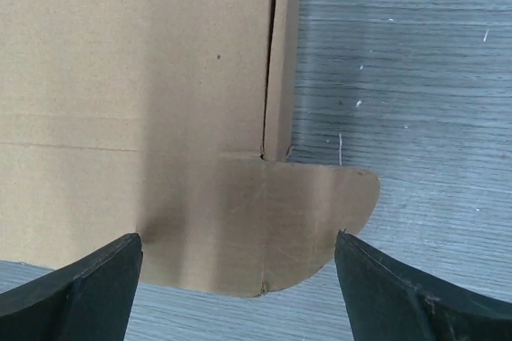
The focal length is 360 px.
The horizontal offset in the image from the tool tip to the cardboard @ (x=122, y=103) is 4.5 cm to the left.
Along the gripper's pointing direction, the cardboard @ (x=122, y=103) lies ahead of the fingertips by 3.8 cm.
